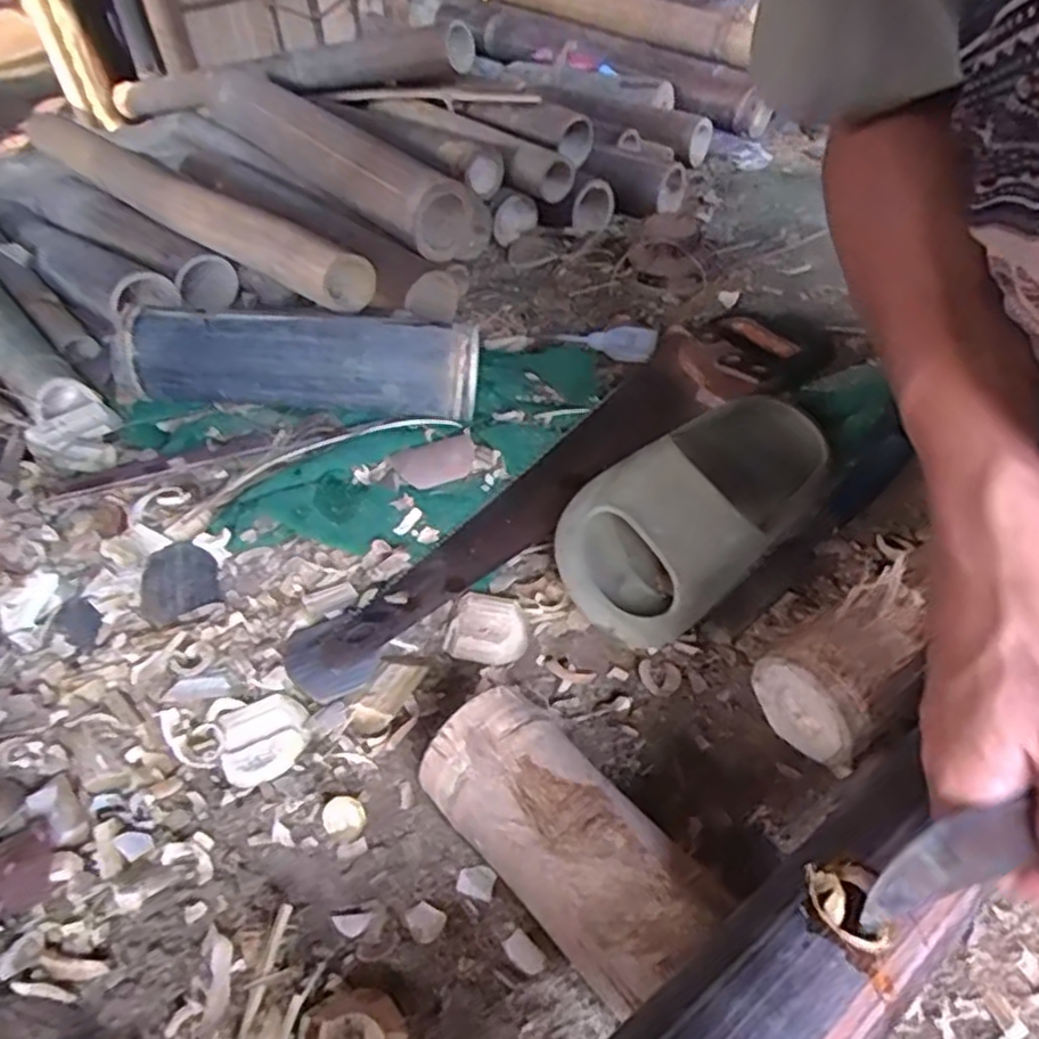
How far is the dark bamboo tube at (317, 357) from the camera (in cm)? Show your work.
Opposite edges: (111, 348), (479, 374)
Actual size ≈ 29.4 cm
Size in the image = √((479 − 111)² + (374 − 348)²) = 369 px
Focal length ≈ 790 px
Depth = focal length × actual size / size in the image = 790 × 29.4 / 369 = 62.9 cm
